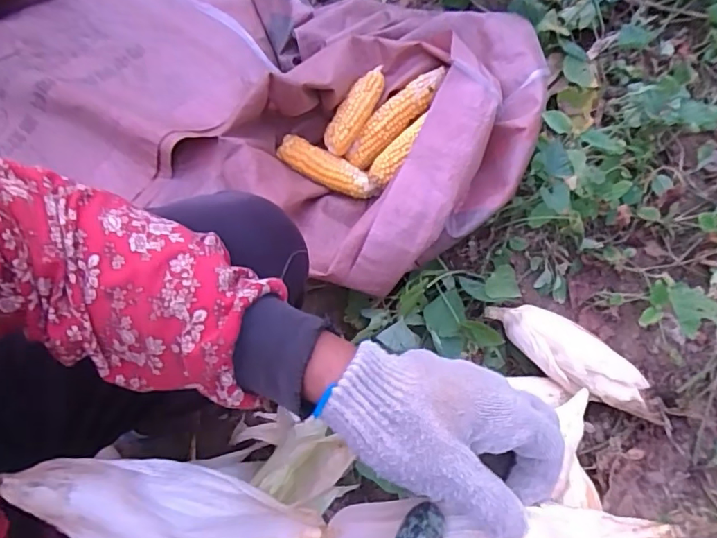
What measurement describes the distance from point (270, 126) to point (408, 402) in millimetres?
591

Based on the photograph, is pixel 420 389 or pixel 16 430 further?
pixel 16 430

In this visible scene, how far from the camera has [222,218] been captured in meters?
0.401

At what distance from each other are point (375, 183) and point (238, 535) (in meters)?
0.482

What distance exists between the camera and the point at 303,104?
725mm

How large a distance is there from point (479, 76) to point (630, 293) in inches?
15.18

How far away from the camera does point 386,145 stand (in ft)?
2.574

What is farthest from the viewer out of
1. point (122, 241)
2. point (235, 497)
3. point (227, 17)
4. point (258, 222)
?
point (227, 17)

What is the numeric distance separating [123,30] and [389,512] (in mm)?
858

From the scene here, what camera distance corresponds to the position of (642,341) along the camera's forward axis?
75.4 centimetres

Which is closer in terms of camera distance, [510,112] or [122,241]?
[122,241]

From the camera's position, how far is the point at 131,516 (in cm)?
36.6

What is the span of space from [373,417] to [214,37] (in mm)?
771

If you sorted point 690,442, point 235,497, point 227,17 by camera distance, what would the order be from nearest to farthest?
point 235,497 < point 690,442 < point 227,17

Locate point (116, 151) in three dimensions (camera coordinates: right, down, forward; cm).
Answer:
(-33.1, -16.1, 73.3)

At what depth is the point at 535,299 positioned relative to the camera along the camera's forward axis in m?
0.753

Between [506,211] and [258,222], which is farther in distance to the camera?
[506,211]

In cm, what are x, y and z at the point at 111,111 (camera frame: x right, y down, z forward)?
(-33.8, -21.5, 73.3)

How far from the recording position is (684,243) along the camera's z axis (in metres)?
0.768

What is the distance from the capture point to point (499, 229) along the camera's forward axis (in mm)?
762

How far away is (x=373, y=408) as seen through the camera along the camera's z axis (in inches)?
10.74

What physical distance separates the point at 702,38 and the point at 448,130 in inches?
27.09

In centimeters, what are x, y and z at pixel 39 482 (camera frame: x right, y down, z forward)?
(-20.6, 13.8, 34.8)
